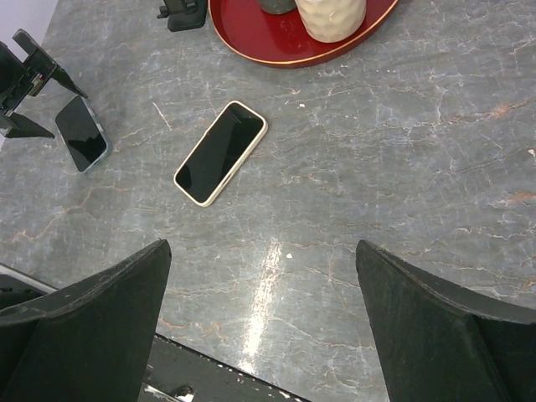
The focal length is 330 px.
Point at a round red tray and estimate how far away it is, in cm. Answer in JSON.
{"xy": [274, 41], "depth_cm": 47.8}
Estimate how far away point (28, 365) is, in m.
0.06
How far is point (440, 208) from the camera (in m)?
0.36
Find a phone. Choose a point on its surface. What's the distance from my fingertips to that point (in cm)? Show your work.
Where the fingertips would meet: pixel (262, 247), depth ≈ 14.9 cm
Phone: pixel (237, 130), depth ≈ 45.9 cm
Ahead = object depth − fingertip depth = 45.9 − 14.9 = 31.0 cm
Right of the fingertips ≈ -3.9 cm
Down from the fingertips ≈ -12.1 cm
Distance = √(ahead² + right² + down²) = √(31.0² + (-3.9)² + (-12.1)²) = 33.5 cm
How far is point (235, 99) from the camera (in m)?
0.48
